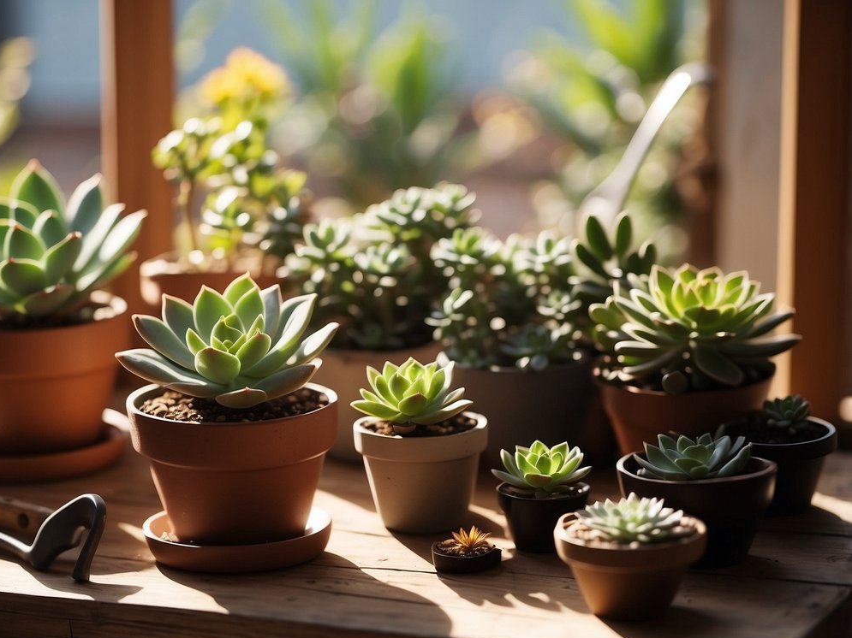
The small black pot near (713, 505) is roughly 3.3 inches across.
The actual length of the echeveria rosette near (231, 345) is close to 4.9 inches.
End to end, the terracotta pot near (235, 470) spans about 4.2 inches.
